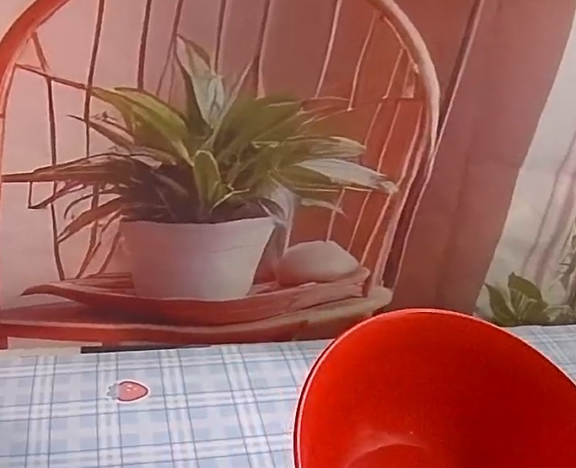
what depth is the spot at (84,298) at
Around 58.4 centimetres

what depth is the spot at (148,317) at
Around 60.5 centimetres

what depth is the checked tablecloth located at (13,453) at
Around 39.0 centimetres

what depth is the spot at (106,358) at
Around 49.3 centimetres

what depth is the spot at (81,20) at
Around 45.7 centimetres

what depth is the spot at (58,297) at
Around 57.7 centimetres

